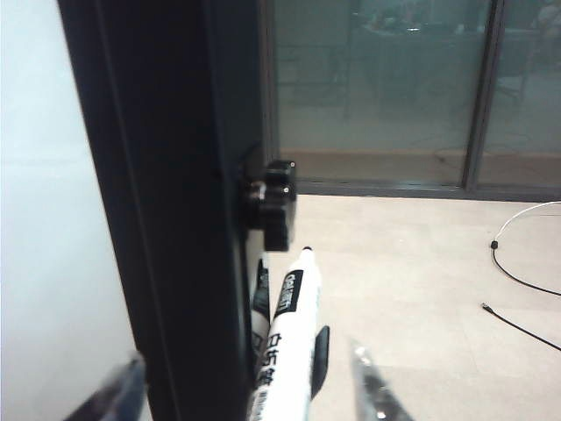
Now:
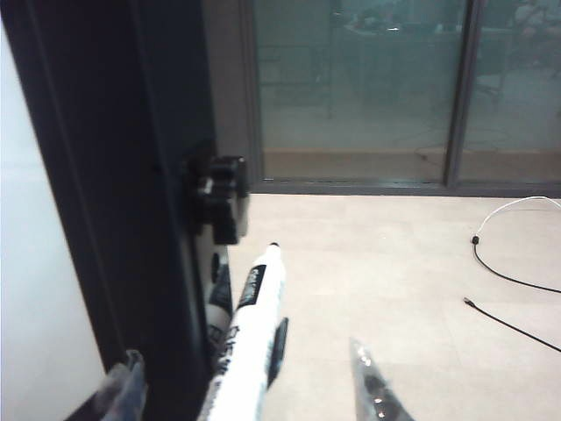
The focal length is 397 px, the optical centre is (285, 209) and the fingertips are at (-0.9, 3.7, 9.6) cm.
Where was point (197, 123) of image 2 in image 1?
[248, 126]
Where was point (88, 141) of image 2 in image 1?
[147, 144]
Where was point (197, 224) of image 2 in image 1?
[247, 230]
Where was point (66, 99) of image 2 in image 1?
[125, 99]
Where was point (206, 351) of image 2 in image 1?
[250, 358]
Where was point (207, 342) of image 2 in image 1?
[251, 349]
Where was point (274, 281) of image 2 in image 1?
[312, 287]
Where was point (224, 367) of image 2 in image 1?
[268, 377]
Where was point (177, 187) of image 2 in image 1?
[233, 193]
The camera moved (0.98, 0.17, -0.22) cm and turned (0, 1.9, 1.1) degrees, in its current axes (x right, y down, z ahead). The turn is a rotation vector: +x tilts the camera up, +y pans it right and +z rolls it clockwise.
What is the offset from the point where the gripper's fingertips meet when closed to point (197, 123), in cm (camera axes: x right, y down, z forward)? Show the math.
Match in image 1: (248, 126)
Lens distortion: small
Without the rotation = (248, 126) rotated by (0, -1.9, -1.1) degrees = (233, 127)
Shift in x = 233 - 197 = 36 px
Pixels from centre = 233 - 285 = -52 px
Depth = (focal length · move right - pixels from centre · move ahead) / shift = (397 · 0.98 - (-52) · (-0.22)) / 36 = (389.06 - 11.44) / 36 = 377.62 / 36 = 10.5 cm
Right of the camera = (x - centre x) · depth / focal length = (197 - 285) · 10.5 / 397 = -2.3 cm
Down from the camera = (y - centre y) · depth / focal length = (123 - 209) · 10.5 / 397 = -2.3 cm
From the fingertips = (right, down, depth) - fingertips = (-2.3, -2.3, 10.5) - (-0.9, 3.7, 9.6) = (-1.4, -6.0, 0.9) cm
Would closing now pinch that exact spot? no
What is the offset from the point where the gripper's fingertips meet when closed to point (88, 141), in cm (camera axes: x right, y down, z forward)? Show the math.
Match in image 1: (147, 144)
Lens distortion: small
Without the rotation = (147, 144) rotated by (0, -1.9, -1.1) degrees = (131, 146)
Shift in x = 131 - 88 = 43 px
Pixels from centre = 131 - 285 = -154 px
Depth = (focal length · move right - pixels from centre · move ahead) / shift = (397 · 0.98 - (-154) · (-0.22)) / 43 = (389.06 - 33.88) / 43 = 355.18 / 43 = 8.3 cm
Right of the camera = (x - centre x) · depth / focal length = (88 - 285) · 8.3 / 397 = -4.1 cm
Down from the camera = (y - centre y) · depth / focal length = (141 - 209) · 8.3 / 397 = -1.4 cm
From the fingertips = (right, down, depth) - fingertips = (-4.1, -1.4, 8.3) - (-0.9, 3.7, 9.6) = (-3.2, -5.1, -1.3) cm
Would closing now pinch that exact spot? no
